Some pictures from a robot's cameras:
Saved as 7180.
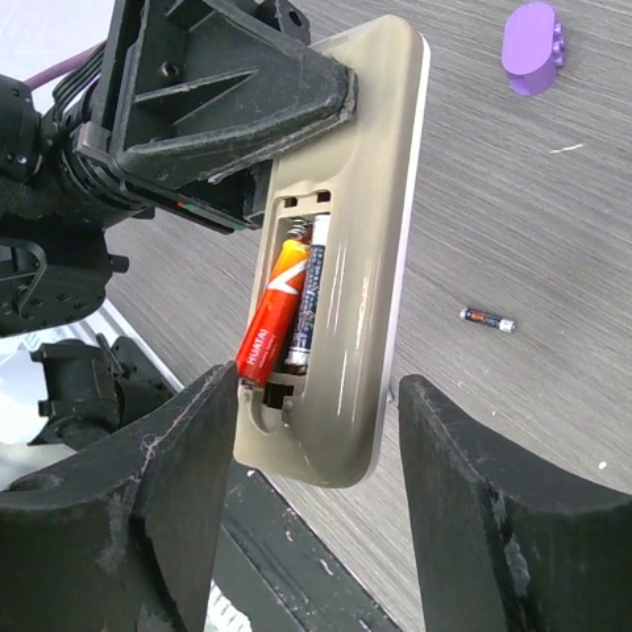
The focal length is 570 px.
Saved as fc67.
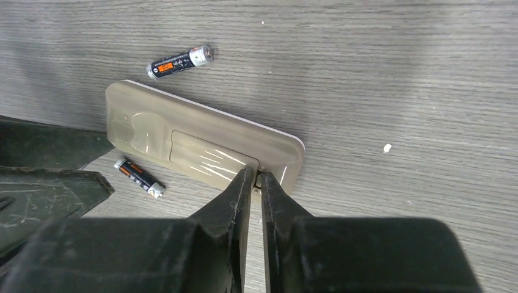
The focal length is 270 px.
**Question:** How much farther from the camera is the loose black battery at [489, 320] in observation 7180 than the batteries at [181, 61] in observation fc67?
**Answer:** 28.6 cm

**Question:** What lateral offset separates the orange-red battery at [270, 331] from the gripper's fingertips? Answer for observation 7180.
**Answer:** Left: 1.2 cm

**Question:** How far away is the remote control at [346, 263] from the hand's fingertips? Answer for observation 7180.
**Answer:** 3.2 cm

